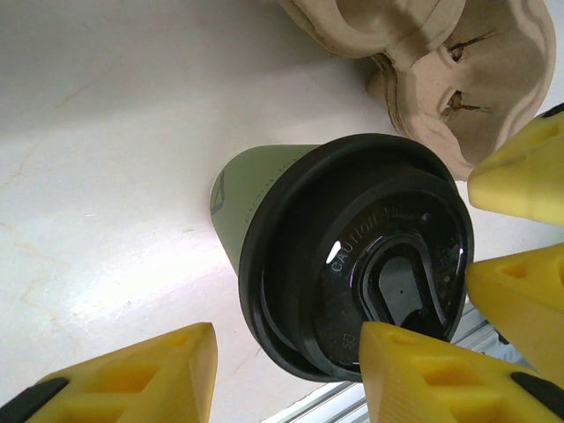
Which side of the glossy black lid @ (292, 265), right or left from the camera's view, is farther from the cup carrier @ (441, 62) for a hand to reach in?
Left.
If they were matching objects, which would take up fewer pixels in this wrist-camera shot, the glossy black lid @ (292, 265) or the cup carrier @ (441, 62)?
The cup carrier.
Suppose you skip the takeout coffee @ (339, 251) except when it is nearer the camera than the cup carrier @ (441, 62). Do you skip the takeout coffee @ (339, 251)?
No.
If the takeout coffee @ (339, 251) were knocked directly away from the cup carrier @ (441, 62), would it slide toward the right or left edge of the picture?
Left.
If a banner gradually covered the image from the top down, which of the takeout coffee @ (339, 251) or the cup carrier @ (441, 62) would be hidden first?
The cup carrier.
